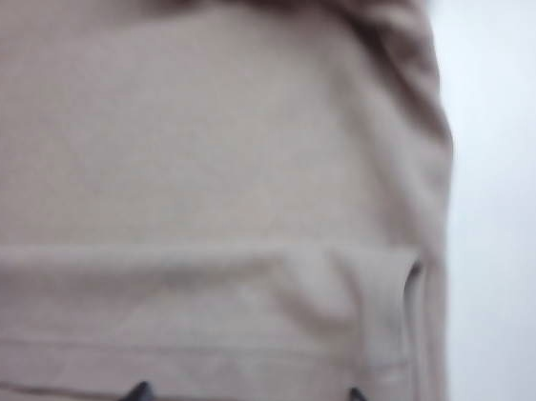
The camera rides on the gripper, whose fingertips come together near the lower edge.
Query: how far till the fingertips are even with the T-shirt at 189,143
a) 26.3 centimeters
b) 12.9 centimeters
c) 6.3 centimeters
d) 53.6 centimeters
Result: b)
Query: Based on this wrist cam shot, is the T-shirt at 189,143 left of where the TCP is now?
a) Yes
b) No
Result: a)
